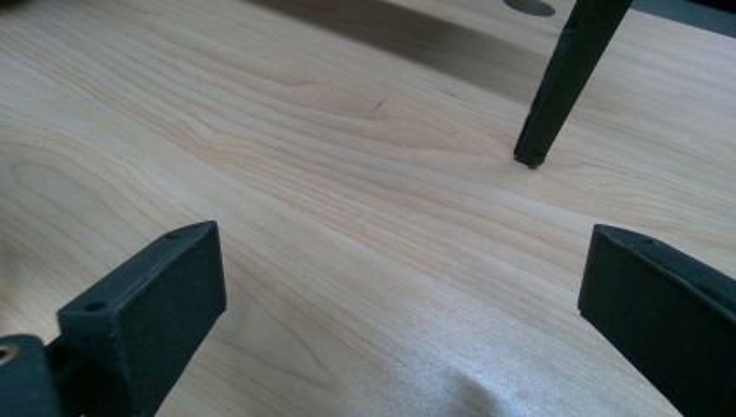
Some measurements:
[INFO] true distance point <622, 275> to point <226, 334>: 138 mm
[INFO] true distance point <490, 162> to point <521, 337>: 106 mm
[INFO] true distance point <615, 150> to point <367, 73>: 176 mm
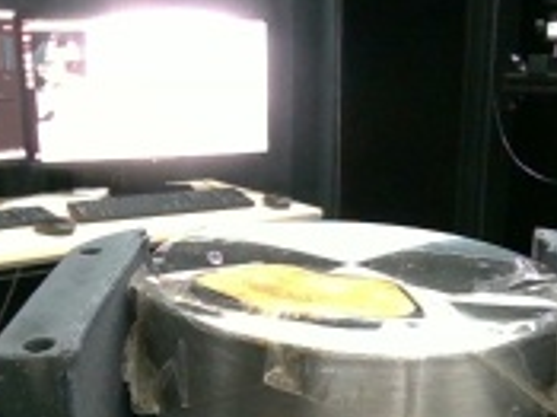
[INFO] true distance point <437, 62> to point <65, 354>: 1449 mm
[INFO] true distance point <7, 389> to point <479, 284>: 59 mm
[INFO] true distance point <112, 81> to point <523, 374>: 1704 mm
